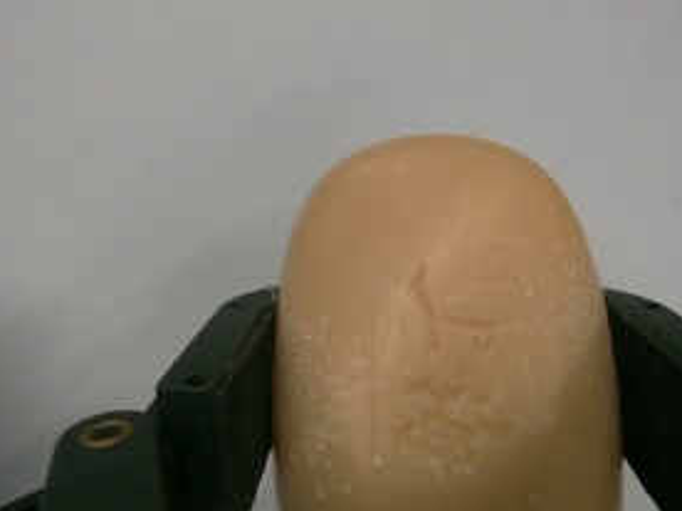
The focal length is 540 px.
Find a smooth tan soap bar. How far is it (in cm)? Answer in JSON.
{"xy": [448, 420], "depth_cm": 7.3}
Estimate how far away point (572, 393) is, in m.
0.077
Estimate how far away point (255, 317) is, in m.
0.088
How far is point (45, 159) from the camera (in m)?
0.197
